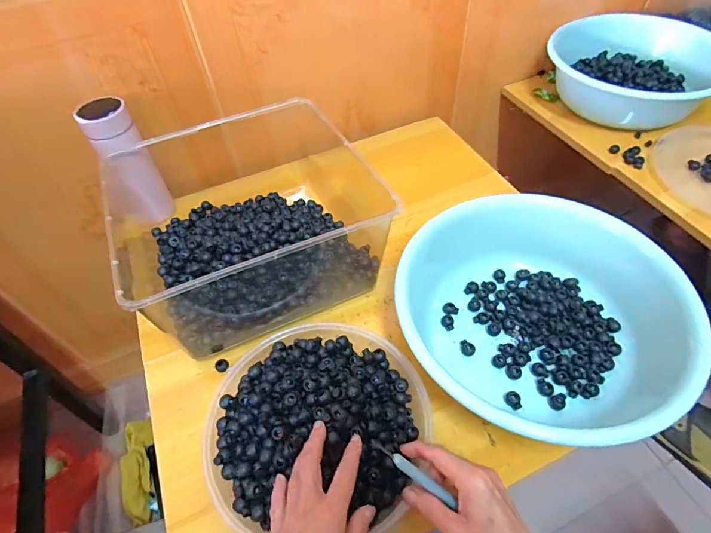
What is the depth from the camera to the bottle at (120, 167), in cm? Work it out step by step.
Edges: (92, 99), (154, 223)
Actual size across the view: about 20.5 cm
Size in the image = sqrt((154 - 92)^2 + (223 - 99)^2) = 139 px
Focal length: about 430 px
Depth = focal length * actual size / size in the image = 430 * 20.5 / 139 = 63.4 cm
